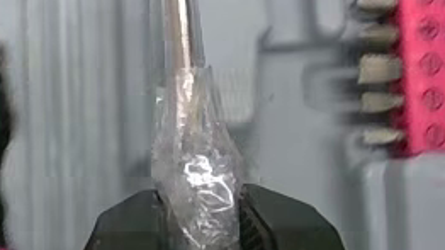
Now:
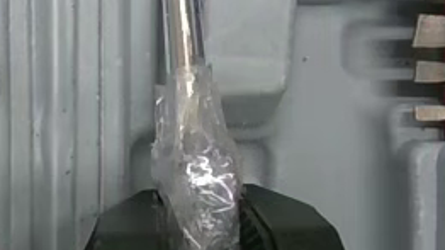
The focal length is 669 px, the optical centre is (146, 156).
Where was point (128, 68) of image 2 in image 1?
[124, 109]
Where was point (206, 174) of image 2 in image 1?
moved
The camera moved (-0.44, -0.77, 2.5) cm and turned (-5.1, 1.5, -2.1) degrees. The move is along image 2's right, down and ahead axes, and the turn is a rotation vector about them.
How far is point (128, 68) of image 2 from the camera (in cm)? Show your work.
In image 1: (124, 109)
Lens distortion: small
With the camera's turn undone = (124, 109) rotated by (5.1, -1.5, 2.1) degrees = (109, 47)
Disparity in y = 47 - 68 = -21 px
Pixels from centre = 47 - 156 = -109 px
Depth = (focal length * move down - pixels from centre * move ahead) / disparity = (669 * (-0.77) - (-109) * 2.5) / (-21) = (-515.13 - (-272.5)) / (-21) = -242.63 / (-21) = 11.6 cm
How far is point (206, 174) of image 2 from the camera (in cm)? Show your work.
In image 1: it moved, so can't triangulate
Estimated depth: about 9.1 cm
